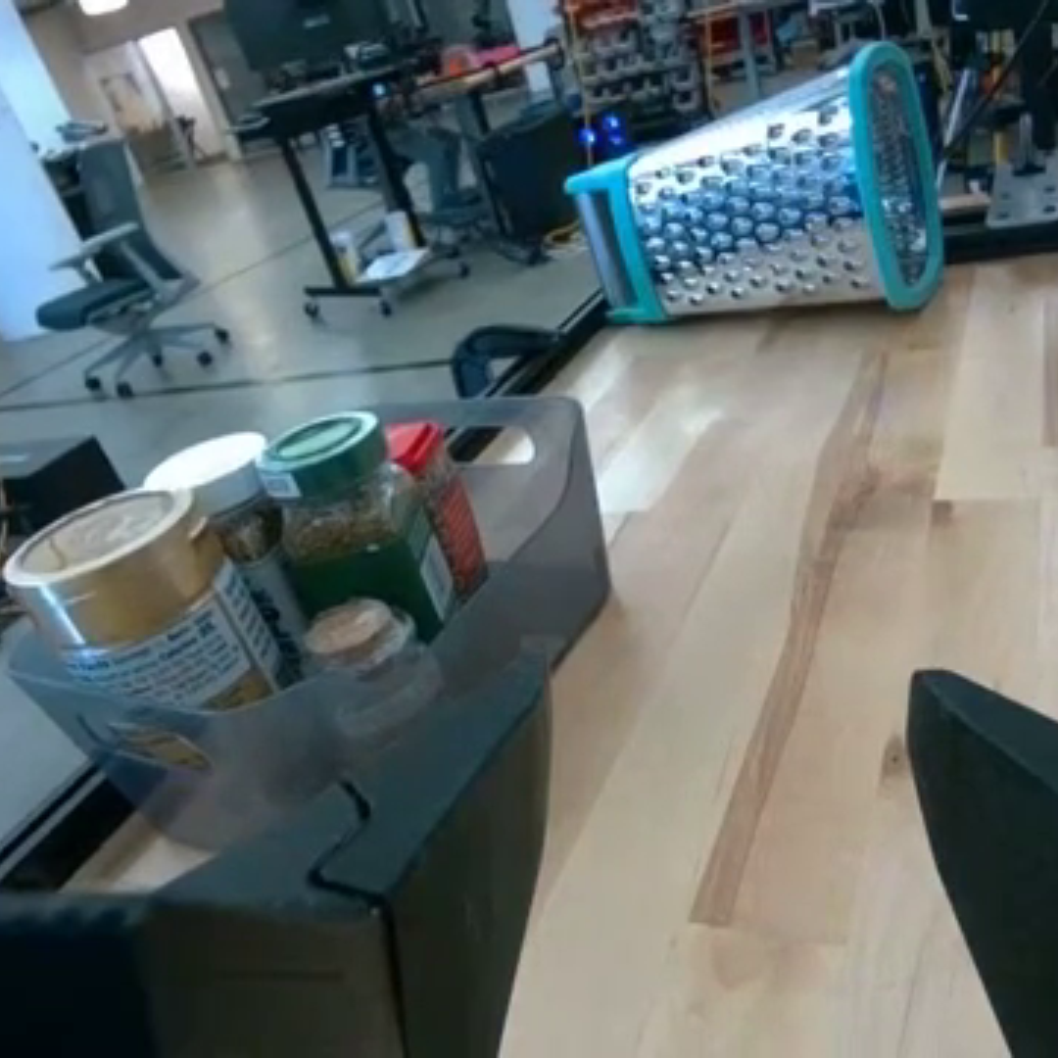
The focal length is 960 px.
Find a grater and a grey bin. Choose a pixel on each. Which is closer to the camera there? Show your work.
Grater: pixel (771, 216), depth ≈ 60.0 cm
Grey bin: pixel (274, 747), depth ≈ 27.2 cm
Comparison: 27.2 < 60.0
Answer: grey bin
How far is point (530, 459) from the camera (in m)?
0.420
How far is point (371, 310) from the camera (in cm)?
437.4
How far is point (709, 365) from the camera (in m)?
0.611
